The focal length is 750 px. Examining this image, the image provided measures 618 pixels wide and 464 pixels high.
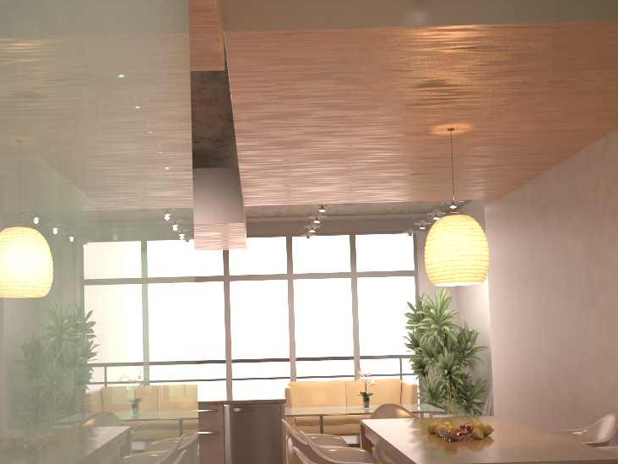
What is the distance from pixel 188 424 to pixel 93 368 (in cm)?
68

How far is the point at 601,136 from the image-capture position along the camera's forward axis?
215 inches

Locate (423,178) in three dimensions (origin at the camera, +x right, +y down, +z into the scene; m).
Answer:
(0.99, -0.45, 6.63)

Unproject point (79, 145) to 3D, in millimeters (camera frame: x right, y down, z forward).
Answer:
(-150, -57, 487)

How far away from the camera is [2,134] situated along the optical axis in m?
0.34

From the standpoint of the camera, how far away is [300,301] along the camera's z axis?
11878mm

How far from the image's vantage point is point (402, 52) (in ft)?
12.2

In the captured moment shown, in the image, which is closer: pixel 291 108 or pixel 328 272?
pixel 291 108

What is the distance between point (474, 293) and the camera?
36.4 feet

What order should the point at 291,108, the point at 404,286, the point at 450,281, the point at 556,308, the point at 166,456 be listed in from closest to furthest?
the point at 166,456 < the point at 291,108 < the point at 450,281 < the point at 556,308 < the point at 404,286

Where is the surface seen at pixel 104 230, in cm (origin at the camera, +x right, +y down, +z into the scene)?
(-15, 0, 55)

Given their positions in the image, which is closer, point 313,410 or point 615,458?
point 615,458

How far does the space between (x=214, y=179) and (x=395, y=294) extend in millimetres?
5215

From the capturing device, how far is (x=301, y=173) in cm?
622

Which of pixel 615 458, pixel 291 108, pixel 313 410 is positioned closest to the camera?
pixel 615 458

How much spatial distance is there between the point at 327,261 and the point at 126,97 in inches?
446

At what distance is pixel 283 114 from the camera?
15.1ft

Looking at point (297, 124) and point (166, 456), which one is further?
point (297, 124)

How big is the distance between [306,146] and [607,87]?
6.45 feet

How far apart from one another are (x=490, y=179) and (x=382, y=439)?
3047 mm

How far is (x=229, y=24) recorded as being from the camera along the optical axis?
337 cm

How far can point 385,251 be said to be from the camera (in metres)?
12.1

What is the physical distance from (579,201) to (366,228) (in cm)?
632
